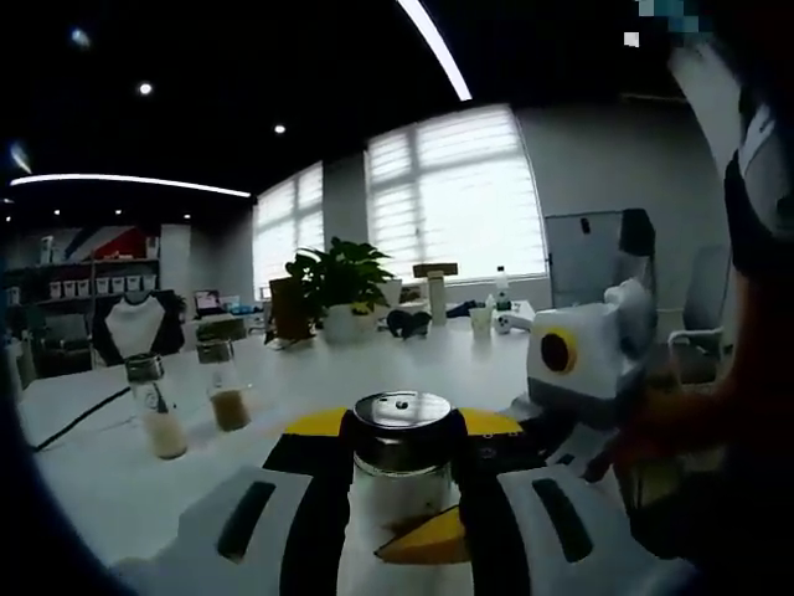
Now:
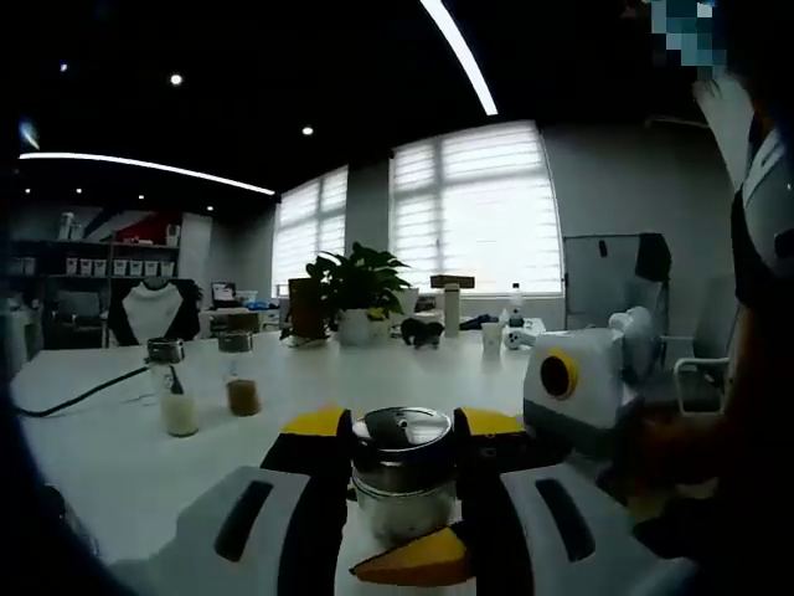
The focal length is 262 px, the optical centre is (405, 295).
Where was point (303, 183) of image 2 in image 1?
[278, 182]
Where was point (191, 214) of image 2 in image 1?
[169, 224]
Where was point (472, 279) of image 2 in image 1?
[455, 266]
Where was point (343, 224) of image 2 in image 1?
[321, 220]
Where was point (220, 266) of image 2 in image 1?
[201, 273]
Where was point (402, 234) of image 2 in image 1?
[381, 225]
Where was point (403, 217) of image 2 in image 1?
[381, 209]
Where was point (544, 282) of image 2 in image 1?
[527, 263]
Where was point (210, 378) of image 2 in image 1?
[193, 392]
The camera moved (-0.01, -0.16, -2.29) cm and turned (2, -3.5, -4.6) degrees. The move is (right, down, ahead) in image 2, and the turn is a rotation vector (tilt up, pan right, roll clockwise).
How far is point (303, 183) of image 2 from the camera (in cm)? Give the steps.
In image 1: (278, 182)
Lens distortion: too large to triangulate
Estimated depth ≈ 354.4 cm
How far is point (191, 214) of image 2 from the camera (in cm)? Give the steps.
In image 1: (169, 224)
Lens distortion: too large to triangulate
Estimated depth ≈ 353.4 cm
